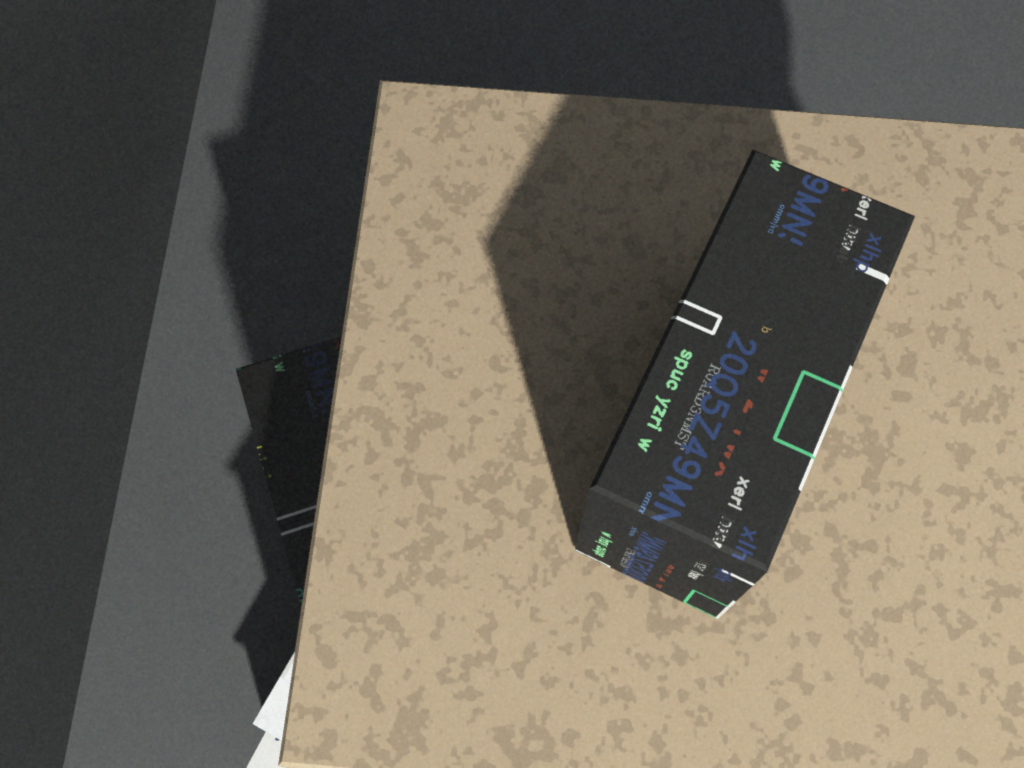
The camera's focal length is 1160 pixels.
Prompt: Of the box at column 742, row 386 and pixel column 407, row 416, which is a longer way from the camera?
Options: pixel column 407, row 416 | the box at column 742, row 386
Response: pixel column 407, row 416

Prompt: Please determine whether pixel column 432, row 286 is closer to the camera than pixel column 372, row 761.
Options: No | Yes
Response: No

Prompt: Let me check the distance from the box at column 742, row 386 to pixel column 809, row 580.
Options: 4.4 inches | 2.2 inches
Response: 2.2 inches

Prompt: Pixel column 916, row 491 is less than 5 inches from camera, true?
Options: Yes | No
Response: No

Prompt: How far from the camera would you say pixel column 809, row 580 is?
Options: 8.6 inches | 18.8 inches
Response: 8.6 inches

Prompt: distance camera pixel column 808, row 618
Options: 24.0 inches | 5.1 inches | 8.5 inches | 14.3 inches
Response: 8.5 inches

